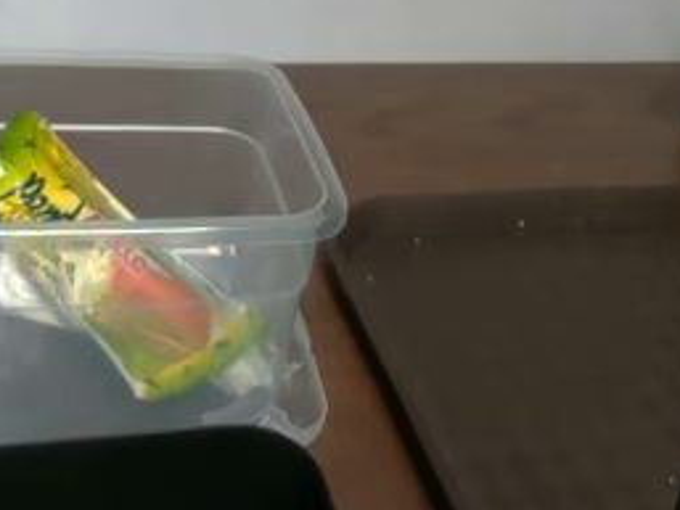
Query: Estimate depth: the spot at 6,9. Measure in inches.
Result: 21.3 in
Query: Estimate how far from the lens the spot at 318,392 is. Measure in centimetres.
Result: 34.2 cm
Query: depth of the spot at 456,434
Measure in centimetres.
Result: 33.9 cm
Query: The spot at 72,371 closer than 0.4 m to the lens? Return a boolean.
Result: True
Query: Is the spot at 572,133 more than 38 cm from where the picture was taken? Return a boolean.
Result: True
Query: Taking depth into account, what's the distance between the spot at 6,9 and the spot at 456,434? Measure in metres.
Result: 0.402 m
